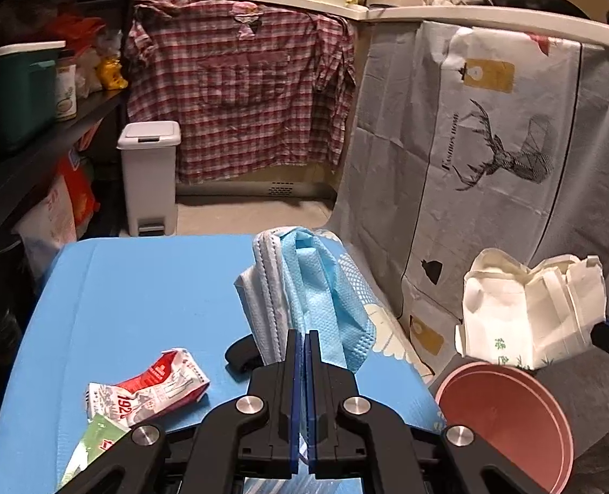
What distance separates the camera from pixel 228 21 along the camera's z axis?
900 mm

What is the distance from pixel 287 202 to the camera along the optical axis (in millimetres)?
1411

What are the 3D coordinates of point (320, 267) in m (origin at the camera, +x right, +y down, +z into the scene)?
(0.007, 0.009, 0.150)

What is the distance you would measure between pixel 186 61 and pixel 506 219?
40.74 inches

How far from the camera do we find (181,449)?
0.066m

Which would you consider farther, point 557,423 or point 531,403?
point 531,403

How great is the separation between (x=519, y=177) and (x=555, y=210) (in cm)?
9.1

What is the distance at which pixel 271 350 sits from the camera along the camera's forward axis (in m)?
0.140

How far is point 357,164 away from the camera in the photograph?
3.622 ft

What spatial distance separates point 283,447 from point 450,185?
67.6cm

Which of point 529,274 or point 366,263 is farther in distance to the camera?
point 366,263

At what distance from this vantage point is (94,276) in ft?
1.287

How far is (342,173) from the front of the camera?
125.8cm

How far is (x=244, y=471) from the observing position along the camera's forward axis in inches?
2.51

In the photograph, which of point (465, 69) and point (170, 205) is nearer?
point (465, 69)

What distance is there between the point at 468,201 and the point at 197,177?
3.041 feet

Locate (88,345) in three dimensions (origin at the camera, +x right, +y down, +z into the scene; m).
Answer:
(-0.241, 0.108, 0.301)

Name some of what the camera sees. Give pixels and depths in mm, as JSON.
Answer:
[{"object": "face mask", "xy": [320, 304], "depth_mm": 145}]
